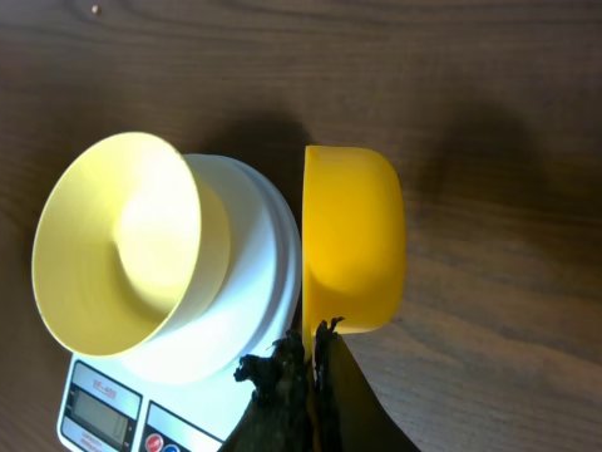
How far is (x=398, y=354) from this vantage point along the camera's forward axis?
0.223 m

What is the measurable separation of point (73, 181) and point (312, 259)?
18.7 centimetres

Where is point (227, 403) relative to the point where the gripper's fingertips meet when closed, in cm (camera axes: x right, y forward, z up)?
(-4.1, 13.6, -6.7)

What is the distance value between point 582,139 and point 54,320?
296 millimetres

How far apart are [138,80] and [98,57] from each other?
69mm

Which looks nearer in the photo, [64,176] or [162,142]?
[162,142]

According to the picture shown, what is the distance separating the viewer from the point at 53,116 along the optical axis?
0.394 meters

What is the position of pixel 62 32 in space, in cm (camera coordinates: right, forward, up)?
(-25.0, 41.9, 20.3)

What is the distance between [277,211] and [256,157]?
6.4 cm

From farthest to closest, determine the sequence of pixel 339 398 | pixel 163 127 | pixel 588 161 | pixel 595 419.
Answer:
pixel 163 127
pixel 588 161
pixel 595 419
pixel 339 398

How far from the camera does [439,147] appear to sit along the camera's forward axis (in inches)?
9.35

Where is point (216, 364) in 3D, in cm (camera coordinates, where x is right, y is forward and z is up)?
(-4.8, 23.0, -7.8)

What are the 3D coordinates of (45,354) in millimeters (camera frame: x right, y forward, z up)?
(-208, 329, -105)

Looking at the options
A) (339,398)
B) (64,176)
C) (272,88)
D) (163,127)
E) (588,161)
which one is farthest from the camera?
(163,127)

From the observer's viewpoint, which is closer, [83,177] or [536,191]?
[536,191]

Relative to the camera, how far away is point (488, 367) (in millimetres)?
204

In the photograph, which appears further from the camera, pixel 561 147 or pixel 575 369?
pixel 561 147

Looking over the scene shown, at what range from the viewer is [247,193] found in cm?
23.7

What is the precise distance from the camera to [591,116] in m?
0.210

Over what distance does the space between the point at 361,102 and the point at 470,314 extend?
0.145m

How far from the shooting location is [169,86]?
338mm

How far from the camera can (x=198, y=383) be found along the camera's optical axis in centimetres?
24.1

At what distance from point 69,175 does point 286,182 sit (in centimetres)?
13.1

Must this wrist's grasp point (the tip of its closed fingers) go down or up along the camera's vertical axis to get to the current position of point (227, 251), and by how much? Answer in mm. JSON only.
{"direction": "up", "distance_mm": 20}

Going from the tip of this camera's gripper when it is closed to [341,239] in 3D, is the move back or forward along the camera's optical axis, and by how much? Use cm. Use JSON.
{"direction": "forward", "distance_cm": 2.4}

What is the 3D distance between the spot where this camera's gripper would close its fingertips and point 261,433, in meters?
0.034

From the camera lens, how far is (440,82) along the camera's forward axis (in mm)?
246
